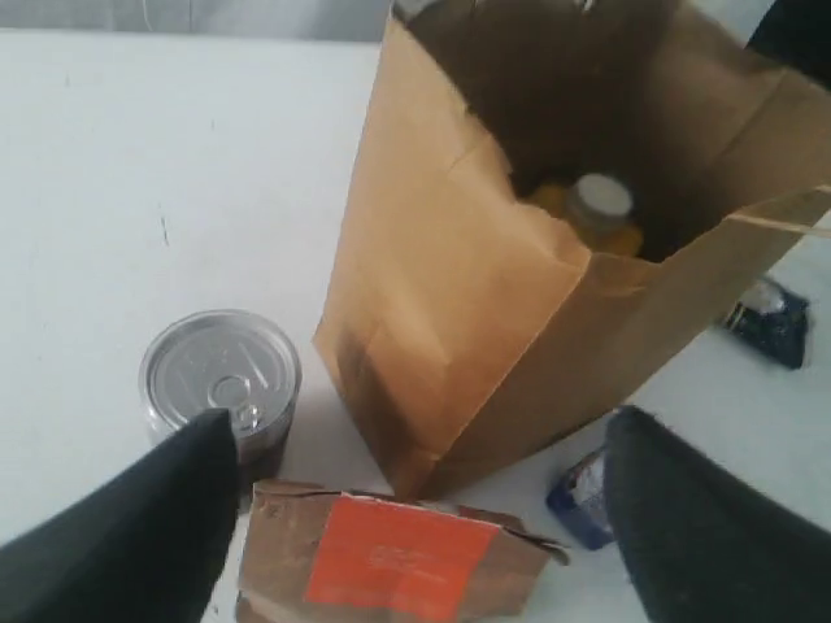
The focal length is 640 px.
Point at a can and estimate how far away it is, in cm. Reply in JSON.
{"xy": [222, 379], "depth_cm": 30.9}
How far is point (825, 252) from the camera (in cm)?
70.5
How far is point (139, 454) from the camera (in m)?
0.39
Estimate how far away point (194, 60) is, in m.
0.64
